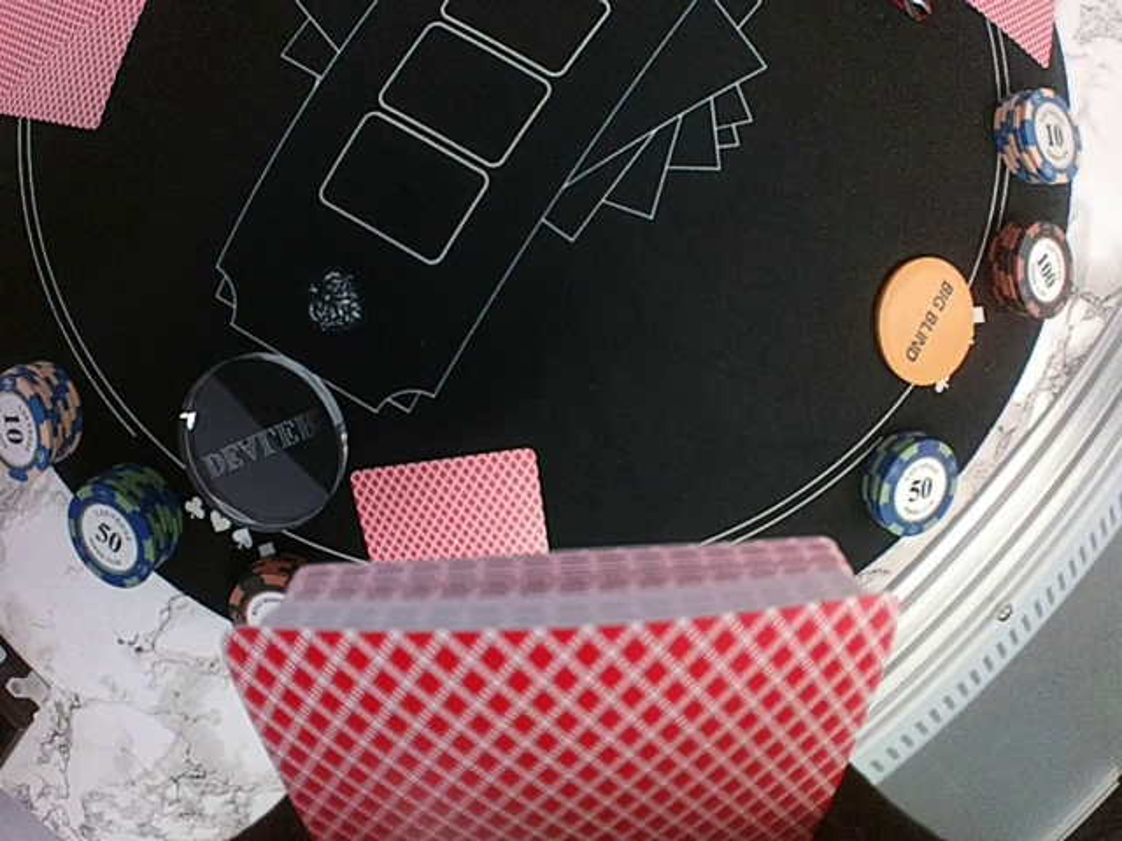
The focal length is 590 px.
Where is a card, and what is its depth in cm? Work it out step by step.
Location: (468, 507)
Opposite edges: (362, 523), (540, 499)
Size in the image = √((540 − 362)² + (523 − 499)²) = 180 px
True size ≈ 6.3 cm
Distance from the camera = focal length × true size ÷ size in the image = 590 × 6.3 ÷ 180 = 20.6 cm
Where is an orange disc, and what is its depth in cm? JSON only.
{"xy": [924, 310], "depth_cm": 19.1}
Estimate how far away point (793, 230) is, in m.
0.18
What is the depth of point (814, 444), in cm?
20.4
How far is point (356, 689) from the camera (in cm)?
4.6
